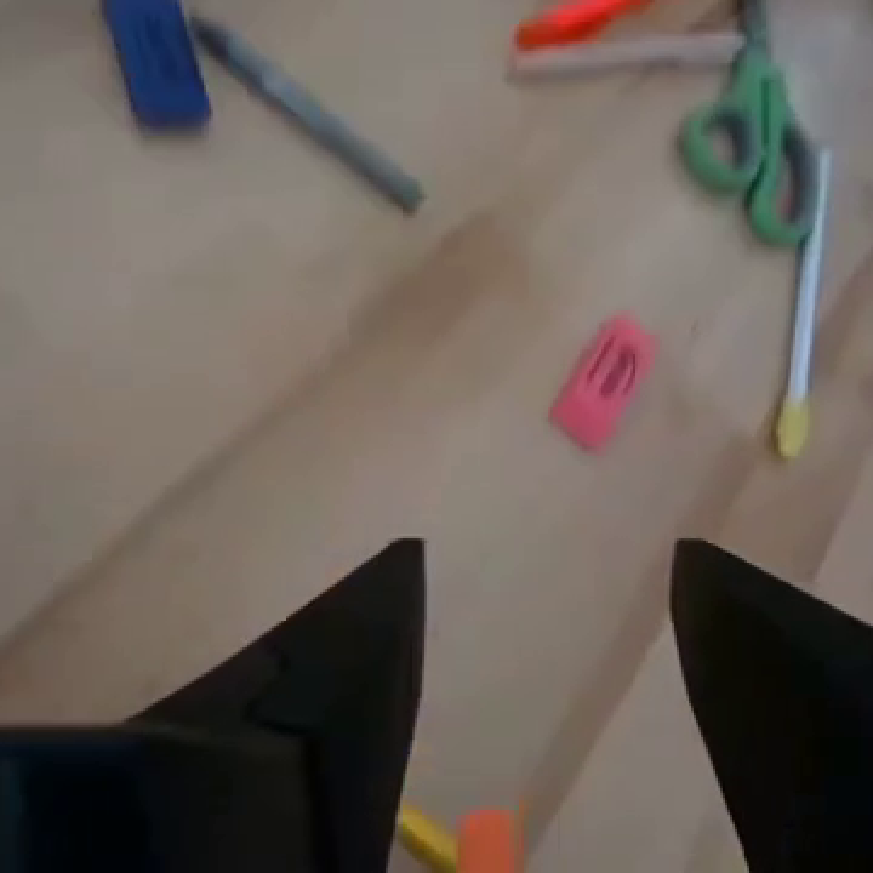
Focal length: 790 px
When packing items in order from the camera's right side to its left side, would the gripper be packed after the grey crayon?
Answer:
no
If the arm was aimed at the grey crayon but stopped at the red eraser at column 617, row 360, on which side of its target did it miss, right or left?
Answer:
right
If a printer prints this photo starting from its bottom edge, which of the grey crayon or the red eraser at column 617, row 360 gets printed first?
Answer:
the red eraser
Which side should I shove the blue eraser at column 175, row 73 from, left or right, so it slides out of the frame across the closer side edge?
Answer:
right
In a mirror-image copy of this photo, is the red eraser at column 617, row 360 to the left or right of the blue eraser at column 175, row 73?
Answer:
left
